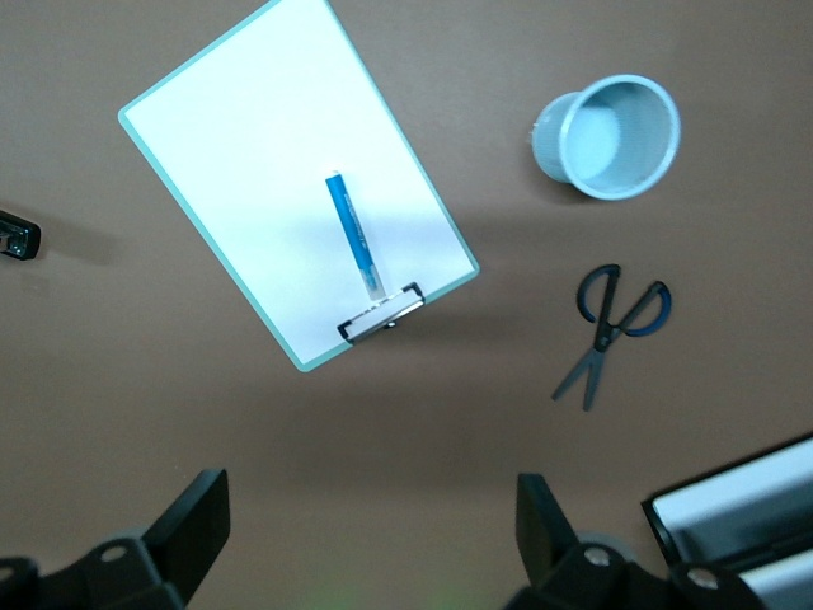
Shift needed to aim at the cup, excluding any forward motion (cm)? No need to be exact.
right 19 cm and up 18 cm
In the wrist camera image, does the gripper need to move up or down to point straight at the blue marker?
up
what's the forward distance to the cup from the fingertips along the tool axis
Answer in cm. No need to be exact.
approximately 31 cm
